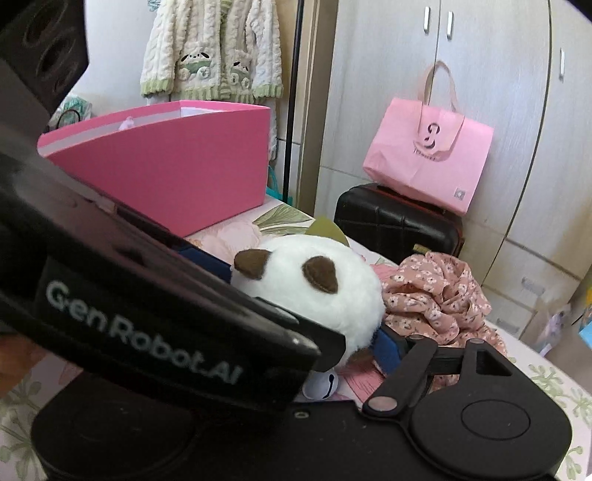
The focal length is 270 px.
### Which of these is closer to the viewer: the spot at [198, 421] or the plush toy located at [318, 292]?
Going with the spot at [198, 421].

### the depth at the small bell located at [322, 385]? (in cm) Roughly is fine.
13 cm.

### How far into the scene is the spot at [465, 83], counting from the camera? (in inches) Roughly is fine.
Its depth is about 22 in.

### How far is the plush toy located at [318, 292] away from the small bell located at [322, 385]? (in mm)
Looks like 50 mm.

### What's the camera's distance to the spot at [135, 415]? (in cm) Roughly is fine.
The depth is 5 cm.

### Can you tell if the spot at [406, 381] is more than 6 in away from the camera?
no

